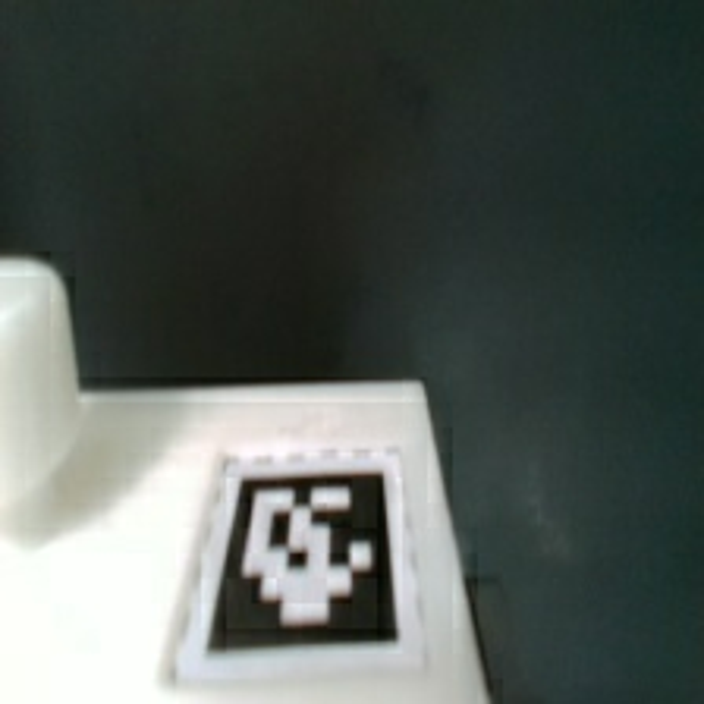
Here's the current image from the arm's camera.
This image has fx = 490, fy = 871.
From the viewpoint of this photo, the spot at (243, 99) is 11.7 centimetres away.
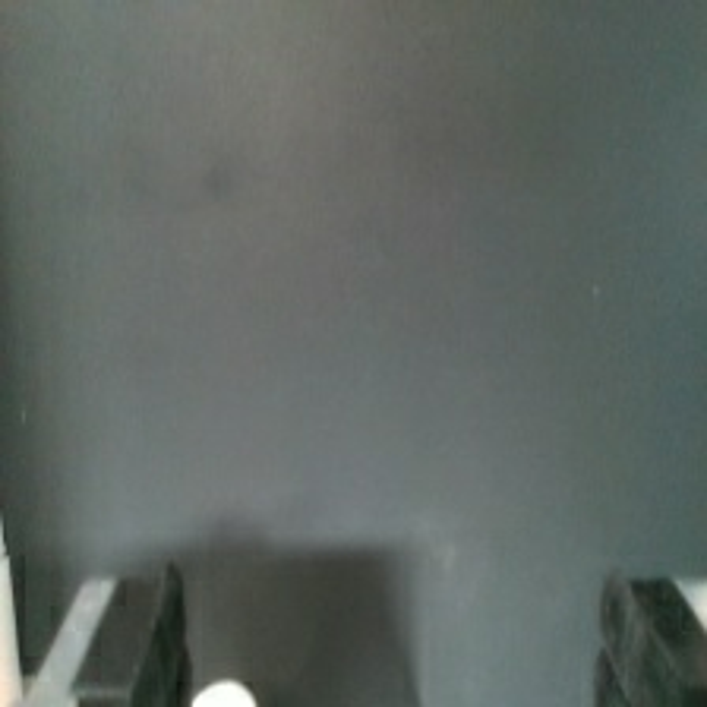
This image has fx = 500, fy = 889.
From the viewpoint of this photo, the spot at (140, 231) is 12.8 centimetres away.
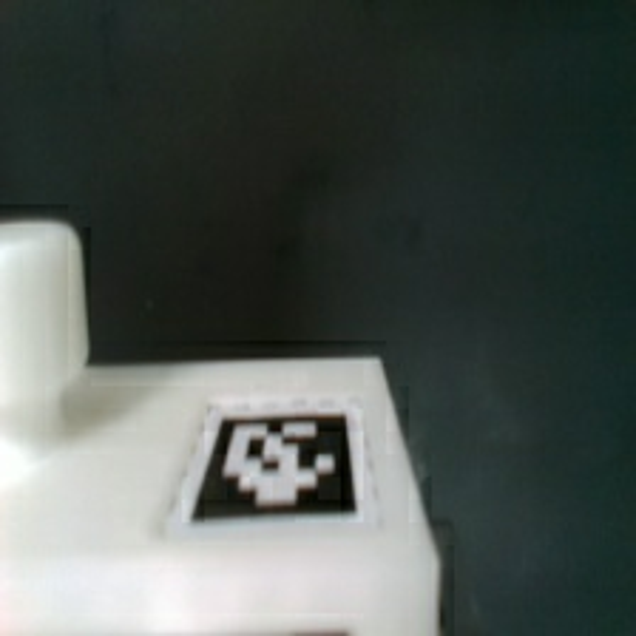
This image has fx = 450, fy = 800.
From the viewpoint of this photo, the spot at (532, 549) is 14.7 centimetres away.
